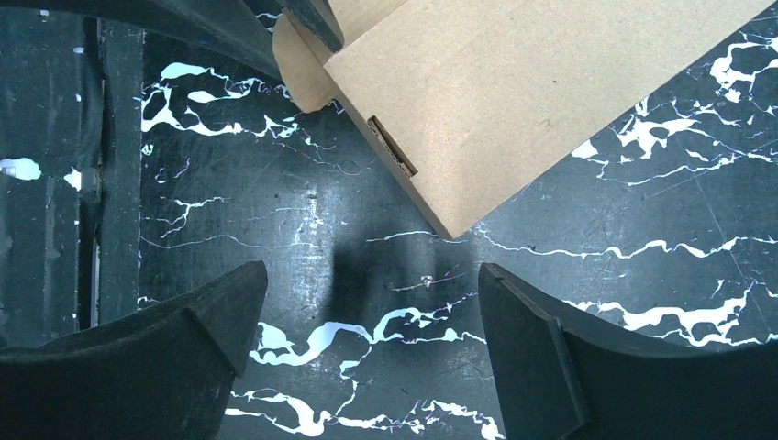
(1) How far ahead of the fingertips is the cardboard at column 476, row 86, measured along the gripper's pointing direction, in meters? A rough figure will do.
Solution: 0.06 m or so.
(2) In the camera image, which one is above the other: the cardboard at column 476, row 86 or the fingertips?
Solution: In the camera image, the cardboard at column 476, row 86 is above the fingertips.
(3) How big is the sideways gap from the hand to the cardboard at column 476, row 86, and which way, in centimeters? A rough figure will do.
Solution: About 4 cm to the right, I think.
